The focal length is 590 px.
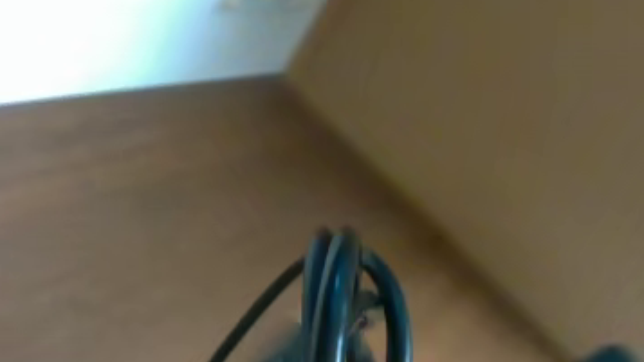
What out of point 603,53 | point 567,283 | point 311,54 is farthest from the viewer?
point 311,54

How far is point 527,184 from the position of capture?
85.7cm

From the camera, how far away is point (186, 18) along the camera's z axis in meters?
0.772

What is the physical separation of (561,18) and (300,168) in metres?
0.418

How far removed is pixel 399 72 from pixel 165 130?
390 millimetres

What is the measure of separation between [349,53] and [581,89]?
1.243ft

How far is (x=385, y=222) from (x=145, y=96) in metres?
0.387

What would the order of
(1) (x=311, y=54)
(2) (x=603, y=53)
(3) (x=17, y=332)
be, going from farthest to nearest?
(1) (x=311, y=54), (2) (x=603, y=53), (3) (x=17, y=332)

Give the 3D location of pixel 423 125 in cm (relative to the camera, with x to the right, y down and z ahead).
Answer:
(16.1, -8.9, 93.5)

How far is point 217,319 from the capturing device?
0.586 m

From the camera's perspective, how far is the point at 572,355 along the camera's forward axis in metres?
0.862

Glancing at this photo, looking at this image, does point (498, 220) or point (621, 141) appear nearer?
point (621, 141)

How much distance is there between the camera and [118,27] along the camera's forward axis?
0.696 metres

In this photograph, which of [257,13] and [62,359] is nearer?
[62,359]

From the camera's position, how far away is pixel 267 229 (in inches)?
28.68

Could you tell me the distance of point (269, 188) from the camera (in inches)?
31.29

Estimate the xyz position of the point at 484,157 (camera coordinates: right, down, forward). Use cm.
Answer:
(24.6, -3.6, 88.8)

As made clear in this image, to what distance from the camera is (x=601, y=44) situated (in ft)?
2.524

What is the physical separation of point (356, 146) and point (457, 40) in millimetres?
244

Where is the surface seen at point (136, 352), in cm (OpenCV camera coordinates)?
(-16.3, 15.1, 51.5)

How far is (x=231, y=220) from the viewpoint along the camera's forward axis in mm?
704

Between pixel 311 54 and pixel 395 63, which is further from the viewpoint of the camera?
pixel 311 54

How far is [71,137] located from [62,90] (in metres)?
0.075
